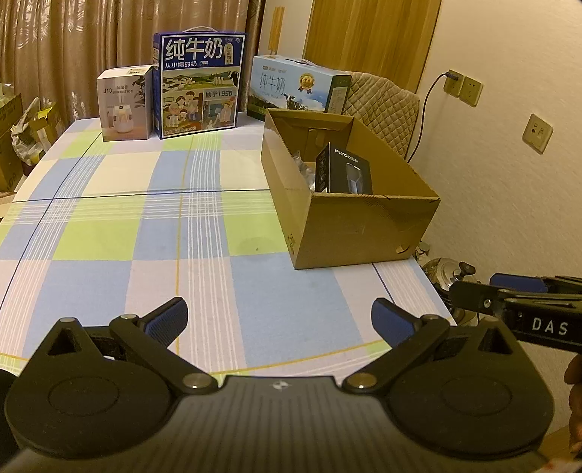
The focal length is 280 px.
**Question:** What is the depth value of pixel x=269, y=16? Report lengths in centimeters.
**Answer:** 111.6

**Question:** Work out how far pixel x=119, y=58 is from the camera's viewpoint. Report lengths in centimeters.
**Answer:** 112.0

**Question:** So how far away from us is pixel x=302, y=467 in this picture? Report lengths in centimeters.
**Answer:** 3.6

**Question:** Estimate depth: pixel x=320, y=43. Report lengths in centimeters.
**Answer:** 75.6

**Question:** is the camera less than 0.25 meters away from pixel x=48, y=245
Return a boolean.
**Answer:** False

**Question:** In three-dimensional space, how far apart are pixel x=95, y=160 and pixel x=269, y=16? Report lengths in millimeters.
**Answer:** 1171

